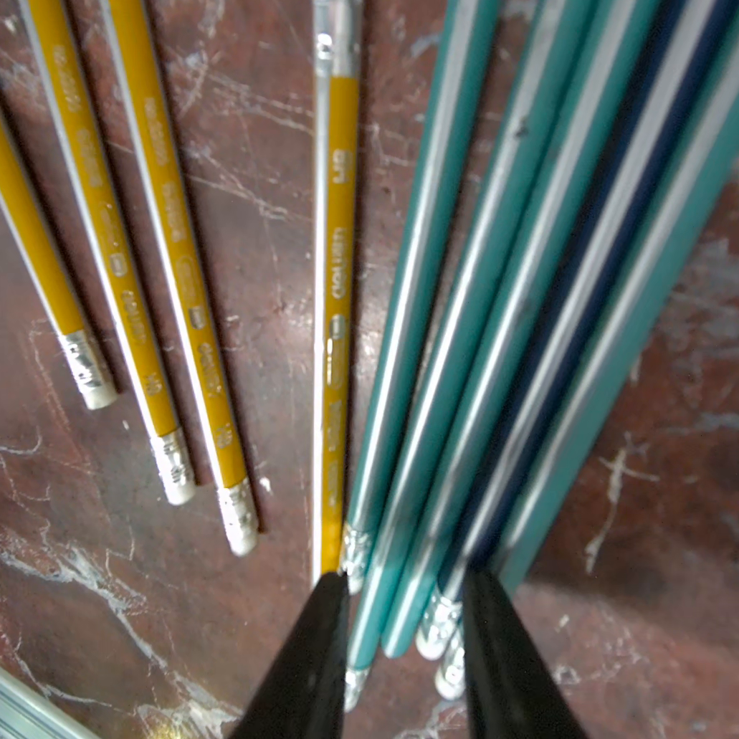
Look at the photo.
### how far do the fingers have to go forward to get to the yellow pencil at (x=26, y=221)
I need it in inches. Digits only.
1.8

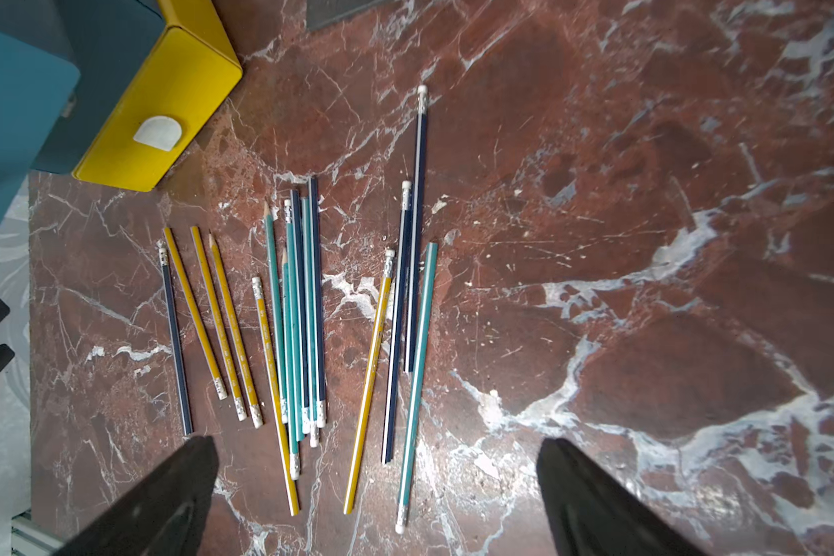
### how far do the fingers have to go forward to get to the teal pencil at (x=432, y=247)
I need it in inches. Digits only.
5.8

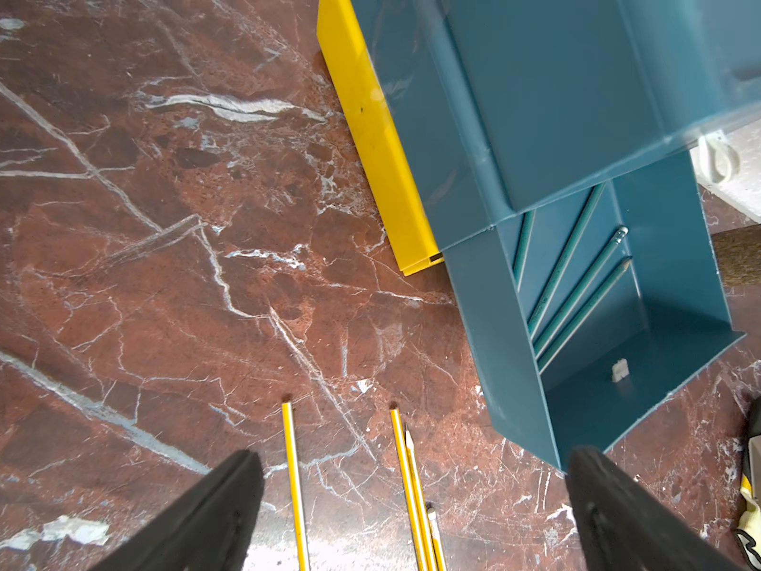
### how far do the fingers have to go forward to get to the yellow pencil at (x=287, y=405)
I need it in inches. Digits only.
4.4

